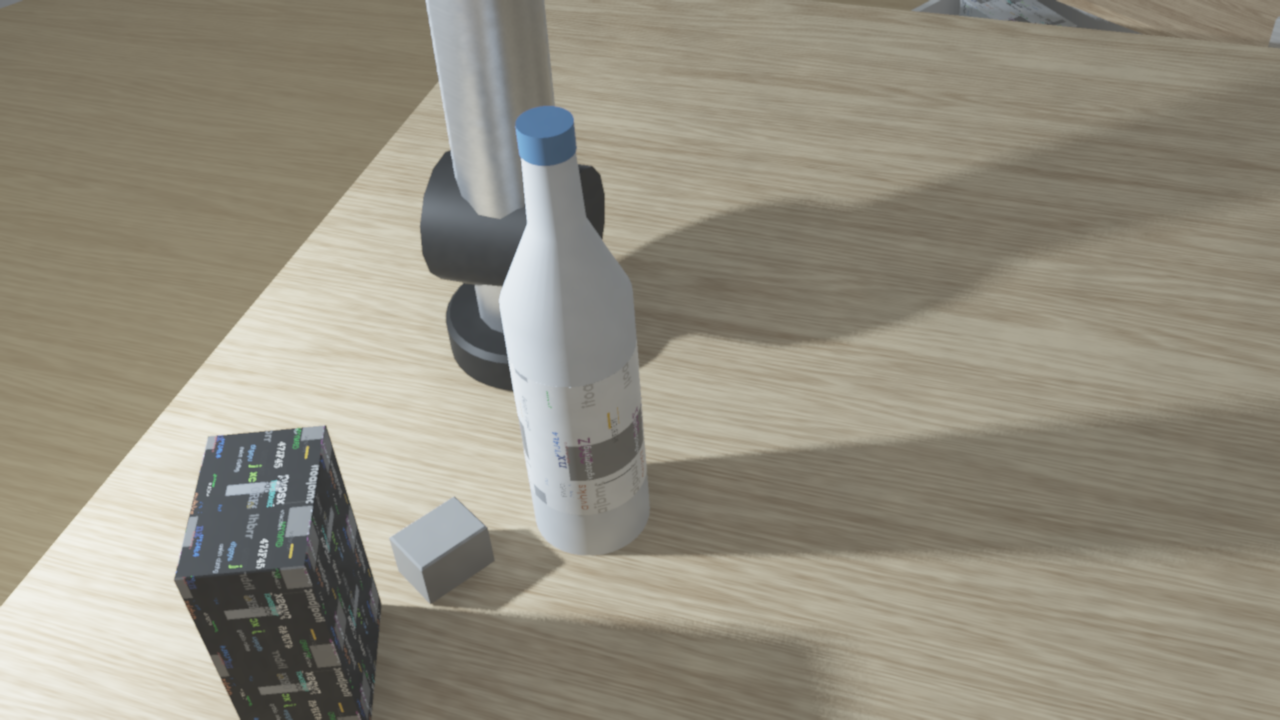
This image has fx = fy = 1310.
How far does the bottle located at (573, 355) sit from the box located at (281, 578)?
=> I get 195 millimeters.
Checking: how far is the block located at (442, 549) from my camera right now?
=> Roughly 807 millimeters from the viewpoint.
How far are pixel (321, 605) and the block located at (442, 549) from each other?
=> Somewhere around 146 millimeters.
